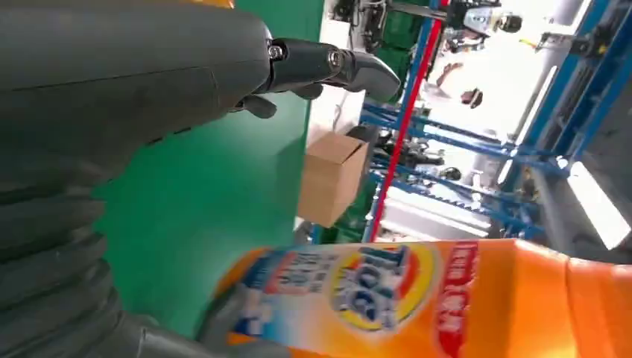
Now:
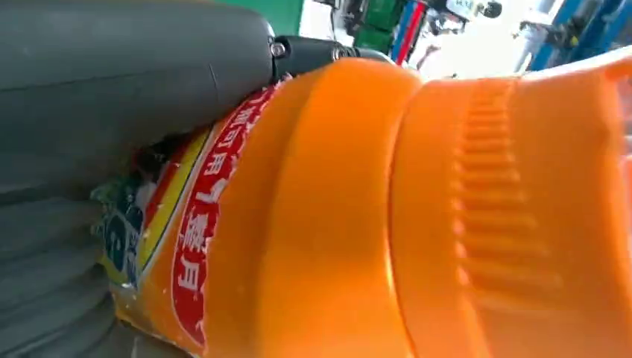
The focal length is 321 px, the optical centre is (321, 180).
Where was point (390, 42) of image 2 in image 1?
[408, 61]
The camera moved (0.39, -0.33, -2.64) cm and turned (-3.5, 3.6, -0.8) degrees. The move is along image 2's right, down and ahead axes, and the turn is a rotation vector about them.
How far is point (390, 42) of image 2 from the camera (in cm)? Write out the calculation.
Same point in image 1: (408, 61)
Lens distortion: small
Corrected for the turn = (408, 61) rotated by (3.5, -3.6, 0.8) degrees = (390, 41)
Parallax in y = 41 - 42 = -1 px, too small to triangulate
Depth by eye ~ 240.6 cm
